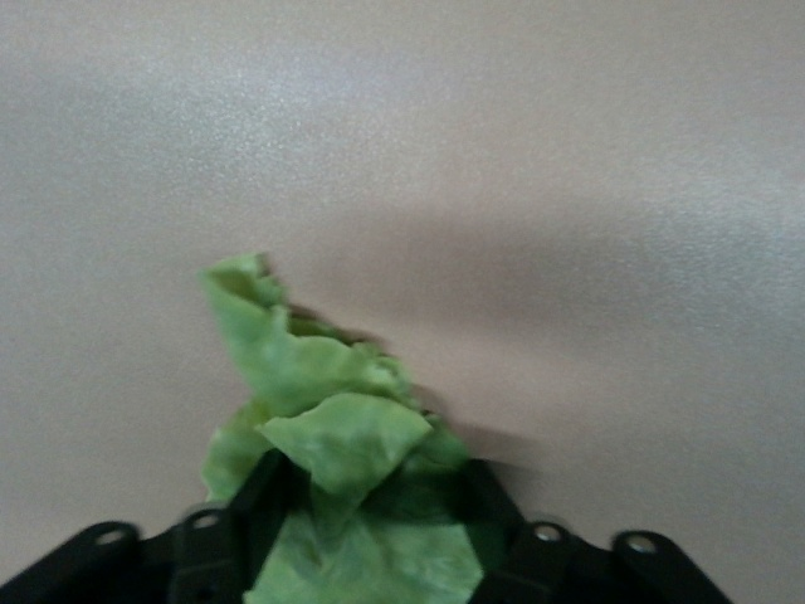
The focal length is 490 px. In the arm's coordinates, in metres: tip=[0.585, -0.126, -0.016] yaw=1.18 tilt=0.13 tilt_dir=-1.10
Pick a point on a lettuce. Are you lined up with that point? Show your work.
Lettuce: pixel (332, 428)
Going straight down, the gripper lands at: (375, 491)
Gap right in the picture ≈ -0.006 m
Gap up in the picture ≈ 0.036 m
Picture right, in the arm's axes = (cos(yaw), sin(yaw)) = (cos(1.18), sin(1.18)) = (0.381, 0.925)
Picture up, in the arm's axes = (-sin(yaw), cos(yaw)) = (-0.925, 0.381)
Move = gap right × picture right + gap up × picture up = -0.006 × (0.381, 0.925) + 0.036 × (-0.925, 0.381) = (-0.036, 0.008) m
Target = tip + move = (0.585, -0.126) + (-0.036, 0.008) = (0.549, -0.118) m
Distance to move = √((-0.036)² + 0.008²) = 0.037 m
Lined up (within 0.02 m)? 0.037 ≥ 0.02, so no
